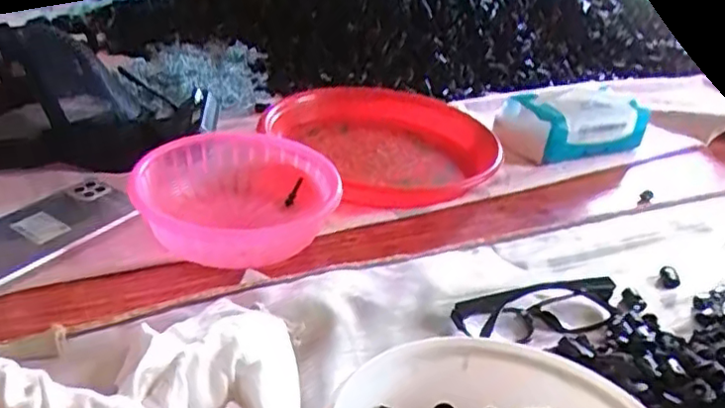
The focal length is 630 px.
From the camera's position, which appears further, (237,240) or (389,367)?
(237,240)

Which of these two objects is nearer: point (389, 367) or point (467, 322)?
point (389, 367)

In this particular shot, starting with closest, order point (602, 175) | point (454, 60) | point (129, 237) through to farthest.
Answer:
point (129, 237) → point (602, 175) → point (454, 60)

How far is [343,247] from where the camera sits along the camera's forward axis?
56.0 centimetres

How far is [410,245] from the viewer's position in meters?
0.59

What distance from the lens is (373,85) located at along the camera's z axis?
905 mm

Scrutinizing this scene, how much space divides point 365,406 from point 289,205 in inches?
12.74

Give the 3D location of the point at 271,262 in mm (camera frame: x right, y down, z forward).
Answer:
(-77, 50, 533)

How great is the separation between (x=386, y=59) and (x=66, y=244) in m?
0.55

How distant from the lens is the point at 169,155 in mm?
621

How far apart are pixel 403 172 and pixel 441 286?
0.771ft

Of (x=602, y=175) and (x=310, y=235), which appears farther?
(x=602, y=175)

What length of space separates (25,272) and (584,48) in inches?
35.67

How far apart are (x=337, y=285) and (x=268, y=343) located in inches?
4.43

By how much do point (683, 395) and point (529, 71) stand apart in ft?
2.32

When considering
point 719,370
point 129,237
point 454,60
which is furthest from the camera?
point 454,60

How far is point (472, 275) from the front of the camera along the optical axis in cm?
50.8

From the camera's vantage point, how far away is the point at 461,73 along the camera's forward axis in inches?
36.90

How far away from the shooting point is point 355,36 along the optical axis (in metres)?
0.97

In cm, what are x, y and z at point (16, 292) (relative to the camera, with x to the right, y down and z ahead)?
(-27.5, 7.0, 48.6)

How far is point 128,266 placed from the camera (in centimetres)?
52.1

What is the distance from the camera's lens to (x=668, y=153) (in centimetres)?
80.3

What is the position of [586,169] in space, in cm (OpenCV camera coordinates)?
(25.5, -3.9, 74.2)
